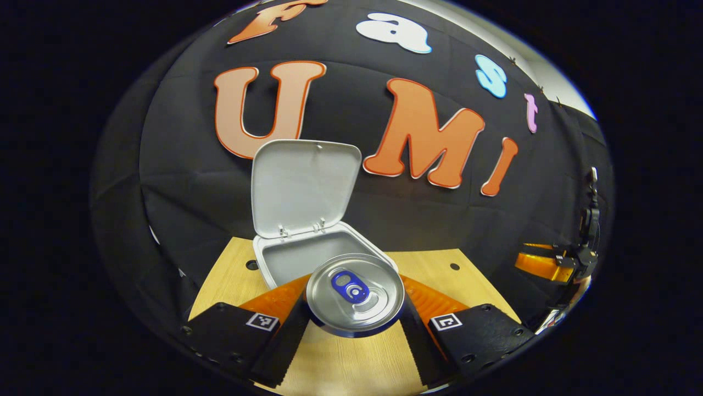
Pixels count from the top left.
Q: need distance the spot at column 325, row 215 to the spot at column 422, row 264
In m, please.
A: Approximately 0.550 meters.
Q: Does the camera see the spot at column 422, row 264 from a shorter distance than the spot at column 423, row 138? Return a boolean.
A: False
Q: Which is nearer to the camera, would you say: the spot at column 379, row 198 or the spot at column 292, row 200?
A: The spot at column 292, row 200.
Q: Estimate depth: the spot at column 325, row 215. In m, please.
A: Approximately 0.372 meters.
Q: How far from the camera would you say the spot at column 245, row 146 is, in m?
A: Approximately 0.389 meters.
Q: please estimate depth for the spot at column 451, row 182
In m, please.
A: Approximately 0.520 meters.
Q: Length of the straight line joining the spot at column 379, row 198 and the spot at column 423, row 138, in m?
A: Approximately 0.240 meters.
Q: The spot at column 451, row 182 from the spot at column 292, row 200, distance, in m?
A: Approximately 0.498 meters.
